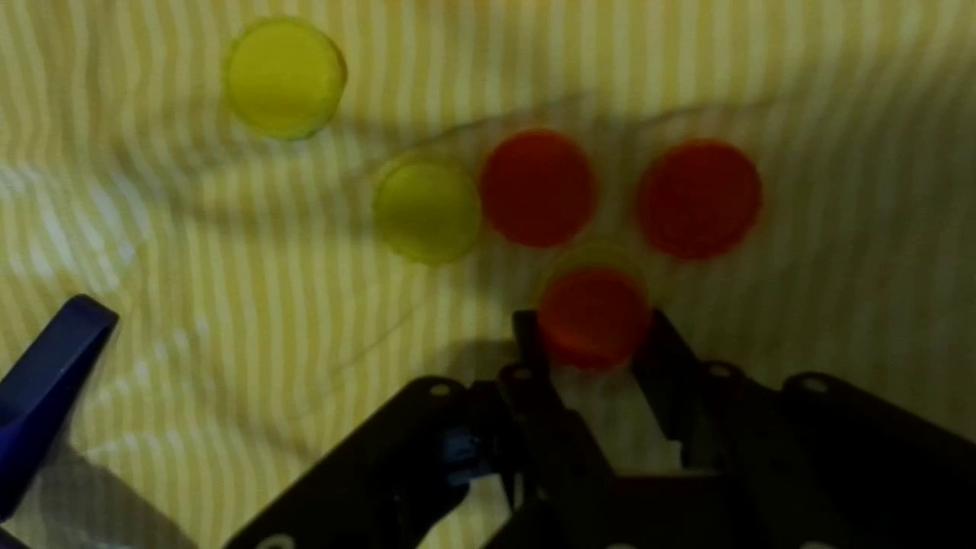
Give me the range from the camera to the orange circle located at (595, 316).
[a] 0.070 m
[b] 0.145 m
[b] 0.145 m

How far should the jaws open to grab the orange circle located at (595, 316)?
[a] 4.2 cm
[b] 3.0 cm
[b] 3.0 cm

